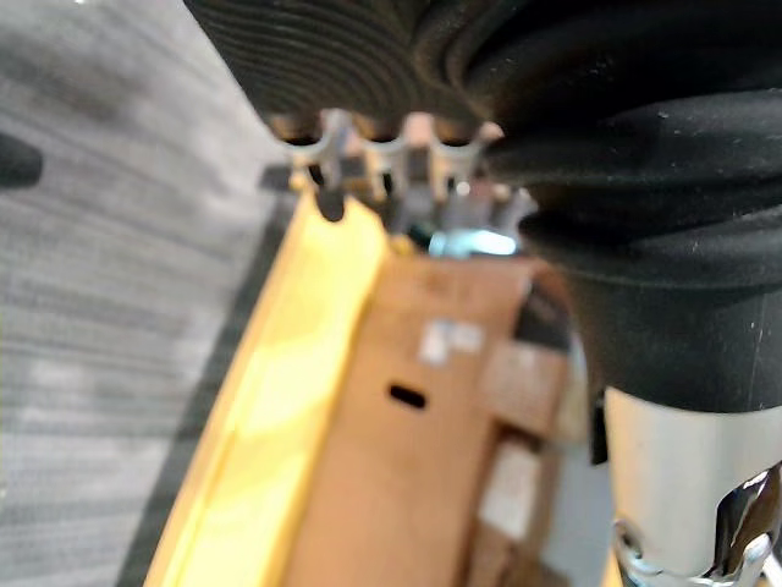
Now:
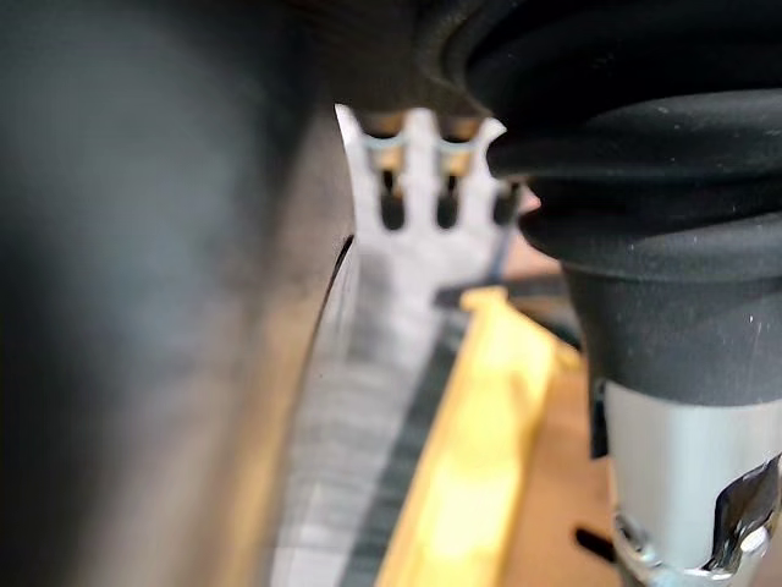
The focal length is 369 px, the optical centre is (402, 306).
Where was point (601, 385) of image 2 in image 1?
on the gripper
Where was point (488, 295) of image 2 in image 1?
hidden
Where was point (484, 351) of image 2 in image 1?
[304, 227]
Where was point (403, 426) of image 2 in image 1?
[230, 308]
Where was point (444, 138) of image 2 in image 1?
on the gripper
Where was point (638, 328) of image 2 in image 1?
on the gripper
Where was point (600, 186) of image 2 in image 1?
on the gripper
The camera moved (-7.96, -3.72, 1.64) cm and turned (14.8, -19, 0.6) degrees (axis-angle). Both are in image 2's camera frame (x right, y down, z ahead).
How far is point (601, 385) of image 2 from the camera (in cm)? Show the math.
Match in image 1: it moves with the camera, so can't triangulate
Depth ≈ 6.8 cm
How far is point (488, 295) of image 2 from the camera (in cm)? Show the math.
Match in image 1: hidden, so can't triangulate
Depth ≈ 59.5 cm
